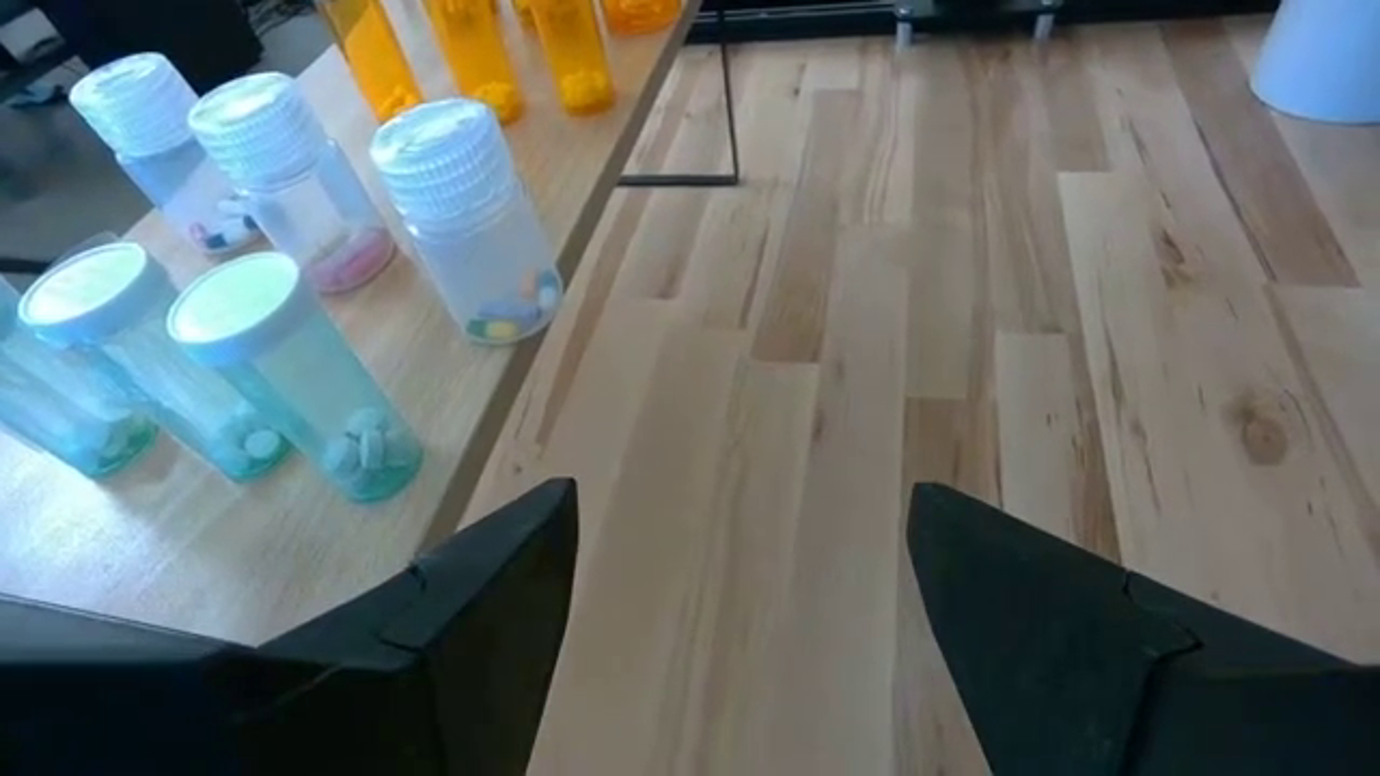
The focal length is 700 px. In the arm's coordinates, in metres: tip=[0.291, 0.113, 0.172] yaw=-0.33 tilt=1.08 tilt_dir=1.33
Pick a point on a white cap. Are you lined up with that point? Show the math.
White cap: pixel (255, 128)
Going straight down, the gripper lands: below the image
Offset right in the image ≈ -0.133 m
Offset up in the image ≈ 0.125 m
Image right, in the arm's axes = (cos(yaw), sin(yaw)) = (cos(-0.33), sin(-0.33)) = (0.946, -0.324)
Image up, in the arm's axes = (-sin(yaw), cos(yaw)) = (0.324, 0.946)
Move = offset right × image right + offset up × image up = -0.133 × (0.946, -0.324) + 0.125 × (0.324, 0.946) = (-0.085, 0.161) m
Target = tip + move = (0.291, 0.113) + (-0.085, 0.161) = (0.206, 0.274) m
Length of the move = √((-0.085)² + 0.161²) = 0.182 m
Lined up (within 0.02 m)? 0.182 ≥ 0.02, so no
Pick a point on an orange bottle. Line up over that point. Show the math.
Orange bottle: pixel (391, 89)
Going straight down, the gripper lands: below the image
Offset right in the image ≈ -0.147 m
Offset up in the image ≈ 0.238 m
Image right, in the arm's axes = (cos(yaw), sin(yaw)) = (cos(-0.33), sin(-0.33)) = (0.946, -0.324)
Image up, in the arm's axes = (-sin(yaw), cos(yaw)) = (0.324, 0.946)
Move = offset right × image right + offset up × image up = -0.147 × (0.946, -0.324) + 0.238 × (0.324, 0.946) = (-0.062, 0.273) m
Target = tip + move = (0.291, 0.113) + (-0.062, 0.273) = (0.229, 0.386) m
Length of the move = √((-0.062)² + 0.273²) = 0.280 m
Lined up before moving (within 0.02 m)? 0.280 ≥ 0.02, so no
